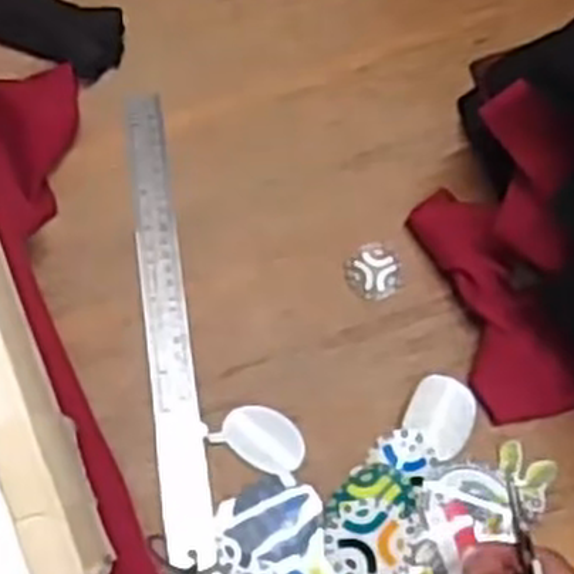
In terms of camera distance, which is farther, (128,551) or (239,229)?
(239,229)

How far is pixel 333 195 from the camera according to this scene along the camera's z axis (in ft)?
2.421

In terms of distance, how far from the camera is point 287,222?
731 mm

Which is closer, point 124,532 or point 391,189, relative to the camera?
point 124,532

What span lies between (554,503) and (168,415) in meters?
0.253

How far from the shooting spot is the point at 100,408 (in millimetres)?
693

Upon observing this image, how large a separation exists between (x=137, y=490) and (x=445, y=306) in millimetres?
238

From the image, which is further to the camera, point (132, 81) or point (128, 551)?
point (132, 81)

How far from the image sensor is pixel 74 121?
2.436ft

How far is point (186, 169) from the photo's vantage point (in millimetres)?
735

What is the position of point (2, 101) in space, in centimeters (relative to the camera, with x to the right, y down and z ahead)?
(-20.0, -13.0, 73.8)

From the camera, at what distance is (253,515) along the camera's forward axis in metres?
0.673

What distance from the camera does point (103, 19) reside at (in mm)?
752

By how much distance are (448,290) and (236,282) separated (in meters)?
0.140

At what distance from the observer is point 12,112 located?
0.737m

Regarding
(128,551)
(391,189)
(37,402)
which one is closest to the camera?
(37,402)

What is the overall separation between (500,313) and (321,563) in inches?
7.66

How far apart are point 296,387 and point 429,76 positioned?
0.243 m

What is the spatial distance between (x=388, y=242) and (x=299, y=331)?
0.087 m

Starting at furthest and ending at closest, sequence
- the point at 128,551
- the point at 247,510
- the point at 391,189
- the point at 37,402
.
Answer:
the point at 391,189 > the point at 247,510 > the point at 128,551 > the point at 37,402

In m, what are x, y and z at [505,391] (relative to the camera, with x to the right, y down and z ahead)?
(0.138, 0.067, 0.698)

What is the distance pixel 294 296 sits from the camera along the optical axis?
2.361 ft

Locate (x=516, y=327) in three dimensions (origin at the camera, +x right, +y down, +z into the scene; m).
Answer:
(0.143, 0.026, 0.690)
